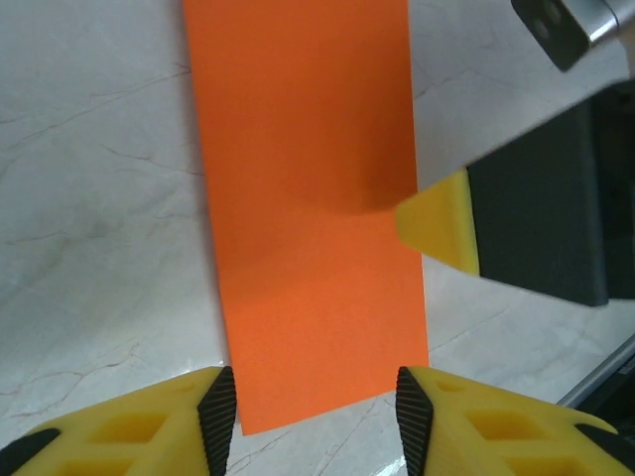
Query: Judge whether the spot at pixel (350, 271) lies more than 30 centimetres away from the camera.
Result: No.
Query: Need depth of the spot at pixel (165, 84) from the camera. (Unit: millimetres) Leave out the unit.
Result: 147
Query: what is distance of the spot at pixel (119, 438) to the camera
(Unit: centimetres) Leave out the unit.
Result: 6.9
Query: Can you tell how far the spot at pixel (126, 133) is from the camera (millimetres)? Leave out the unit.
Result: 141
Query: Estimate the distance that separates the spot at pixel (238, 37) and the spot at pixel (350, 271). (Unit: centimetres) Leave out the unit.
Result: 10.9
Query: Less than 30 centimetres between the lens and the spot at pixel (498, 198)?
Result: Yes.
